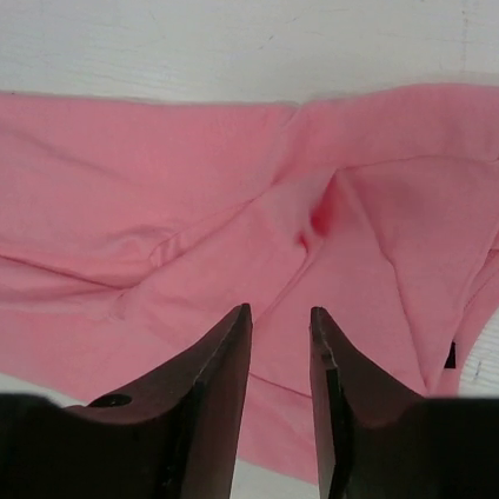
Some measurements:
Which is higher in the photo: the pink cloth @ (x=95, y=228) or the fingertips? The pink cloth @ (x=95, y=228) is higher in the photo.
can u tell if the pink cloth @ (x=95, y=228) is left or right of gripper The pink cloth @ (x=95, y=228)? left.
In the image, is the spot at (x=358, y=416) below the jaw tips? Yes.
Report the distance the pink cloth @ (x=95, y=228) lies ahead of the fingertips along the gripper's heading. The pink cloth @ (x=95, y=228): 12.6 cm.
